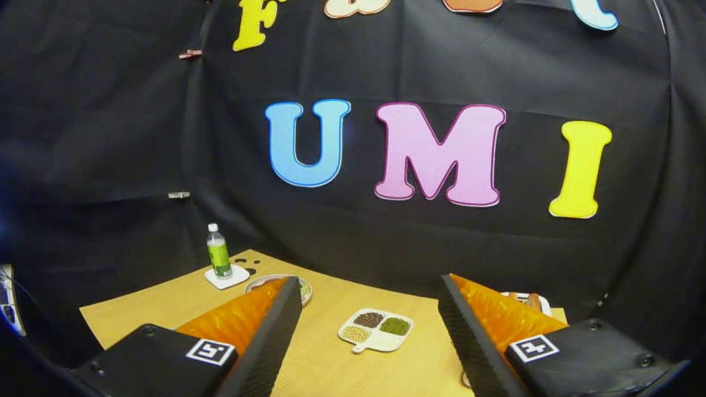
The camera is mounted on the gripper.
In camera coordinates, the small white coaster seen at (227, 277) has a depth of 33.8 inches.
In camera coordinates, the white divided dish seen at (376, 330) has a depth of 24.2 inches.
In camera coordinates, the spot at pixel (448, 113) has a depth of 27.1 inches.
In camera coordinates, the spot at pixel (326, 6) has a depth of 29.5 inches.
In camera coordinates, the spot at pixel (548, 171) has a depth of 24.0 inches.
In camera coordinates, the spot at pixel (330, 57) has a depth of 31.2 inches.
